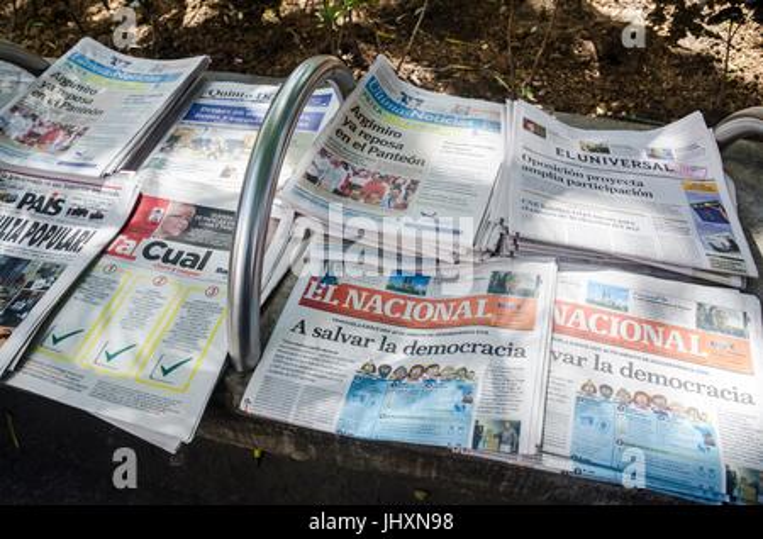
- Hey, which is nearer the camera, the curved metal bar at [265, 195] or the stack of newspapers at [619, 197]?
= curved metal bar
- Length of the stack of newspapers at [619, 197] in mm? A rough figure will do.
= 311
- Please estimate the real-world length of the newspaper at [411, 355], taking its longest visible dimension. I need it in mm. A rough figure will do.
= 331
